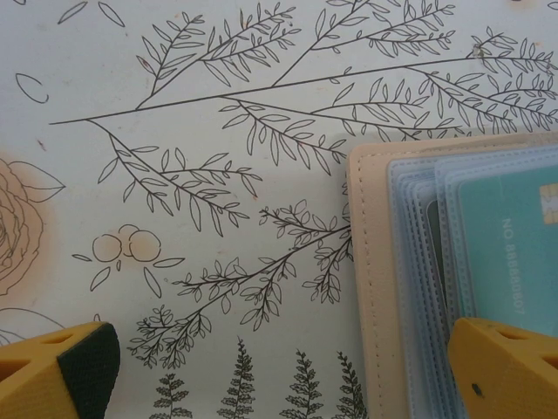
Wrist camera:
Question: I want to know how far pixel x=339, y=230 is from the camera. [centimeters]
Answer: 10.4 cm

Question: Can you tell how far pixel x=328, y=151 is from the camera, in centimeters?
Answer: 10.4 cm

Question: Work out how far pixel x=339, y=230 is from pixel x=240, y=94. [centimeters]
Answer: 5.0 cm

Question: Find the depth of pixel x=486, y=291. [centimeters]
Answer: 9.4 cm

Question: please estimate depth for pixel x=208, y=304
[centimeters]
Answer: 10.1 cm

